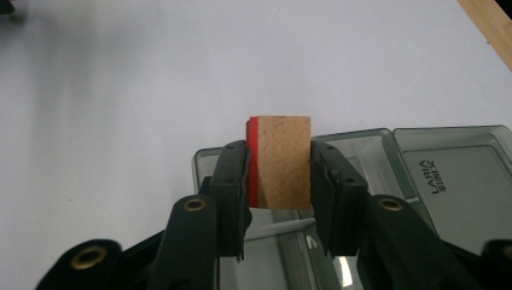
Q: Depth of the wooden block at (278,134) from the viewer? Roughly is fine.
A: Around 8 cm.
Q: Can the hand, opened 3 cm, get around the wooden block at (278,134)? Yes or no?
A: Yes.
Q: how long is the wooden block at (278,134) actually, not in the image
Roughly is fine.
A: Around 3 cm.
